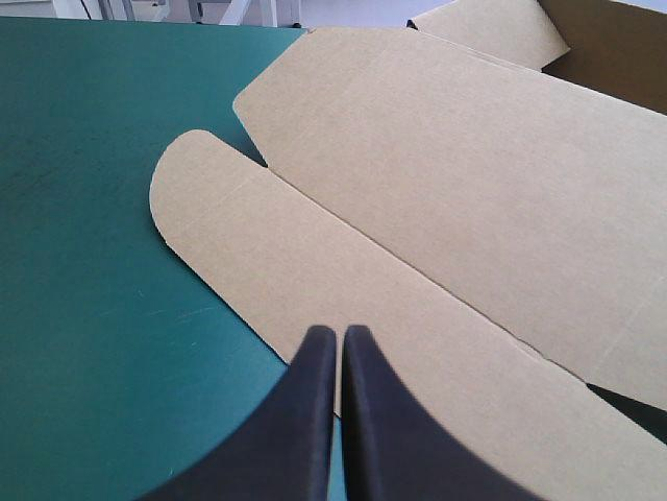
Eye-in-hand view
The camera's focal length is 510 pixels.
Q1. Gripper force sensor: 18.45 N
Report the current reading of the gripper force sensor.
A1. The gripper force sensor reads 18.45 N.

Q2. At what distance from the camera does the spot at x=262, y=68 appear?
A2. 63 cm

Q3. Distance of the box near x=417, y=209 relative to the spot at x=611, y=208?
A3. 12 cm

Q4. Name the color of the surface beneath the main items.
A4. The surface is a dark teal-green.

Q5. Is the camera closer to the spot at x=510, y=416 than to the spot at x=611, y=208?
A5. Yep

Q6. what is distance of the box near x=417, y=209 to the camera
A6. 36 cm

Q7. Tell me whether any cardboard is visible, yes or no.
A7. Yes, brown cardboard is visible.

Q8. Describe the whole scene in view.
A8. A flattened or opened piece of brown cardboard with creased flaps lies on a dark teal-green surface. Two dark gripper fingers reach in from the bottom of the photo. Some pale, indistinct objects or structures are partly visible along the top edge.

